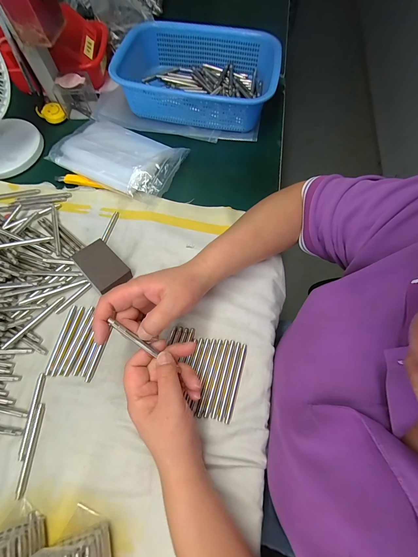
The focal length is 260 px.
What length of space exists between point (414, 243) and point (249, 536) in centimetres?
32.2

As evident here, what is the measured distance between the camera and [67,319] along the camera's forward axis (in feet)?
1.180

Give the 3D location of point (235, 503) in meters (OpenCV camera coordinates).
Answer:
(0.028, 0.241, 0.275)

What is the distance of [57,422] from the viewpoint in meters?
0.308

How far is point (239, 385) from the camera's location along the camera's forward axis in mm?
319

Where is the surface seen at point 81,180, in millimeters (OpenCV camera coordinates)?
(-219, -168, 443)

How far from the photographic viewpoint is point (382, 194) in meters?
0.254

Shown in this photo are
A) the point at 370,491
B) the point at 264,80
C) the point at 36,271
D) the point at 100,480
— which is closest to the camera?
the point at 370,491

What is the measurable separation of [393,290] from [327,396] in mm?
115

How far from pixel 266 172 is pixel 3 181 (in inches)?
18.54

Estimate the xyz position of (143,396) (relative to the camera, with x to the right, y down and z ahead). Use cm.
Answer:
(-6.4, 11.6, 25.2)

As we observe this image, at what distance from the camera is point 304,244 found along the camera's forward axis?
354mm

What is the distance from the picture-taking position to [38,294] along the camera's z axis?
36.1 centimetres

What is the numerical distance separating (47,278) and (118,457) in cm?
25.7

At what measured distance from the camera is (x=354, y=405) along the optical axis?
225 millimetres

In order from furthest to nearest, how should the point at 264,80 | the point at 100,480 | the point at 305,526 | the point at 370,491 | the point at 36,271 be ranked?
the point at 264,80
the point at 36,271
the point at 100,480
the point at 305,526
the point at 370,491

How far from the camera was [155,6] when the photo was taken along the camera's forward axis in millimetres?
655

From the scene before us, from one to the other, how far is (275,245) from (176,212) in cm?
17.3

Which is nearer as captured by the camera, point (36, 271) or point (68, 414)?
point (68, 414)

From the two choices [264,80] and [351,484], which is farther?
[264,80]

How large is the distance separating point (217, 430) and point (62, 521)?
191mm

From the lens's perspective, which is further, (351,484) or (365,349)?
(365,349)

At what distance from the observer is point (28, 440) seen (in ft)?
0.998
